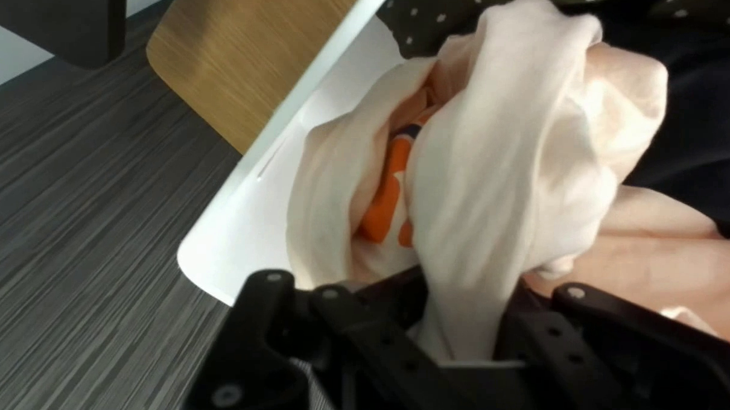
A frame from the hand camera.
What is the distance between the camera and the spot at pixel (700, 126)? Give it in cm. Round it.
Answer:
19 centimeters.
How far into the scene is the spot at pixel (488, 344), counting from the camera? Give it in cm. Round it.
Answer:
12 centimeters.
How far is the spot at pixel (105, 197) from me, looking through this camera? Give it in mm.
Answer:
462 millimeters.
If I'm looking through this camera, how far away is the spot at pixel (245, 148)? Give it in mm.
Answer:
407 millimeters.
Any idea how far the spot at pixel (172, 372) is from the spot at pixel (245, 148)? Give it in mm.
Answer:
225 millimeters.
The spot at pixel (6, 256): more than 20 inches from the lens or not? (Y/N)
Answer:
N.
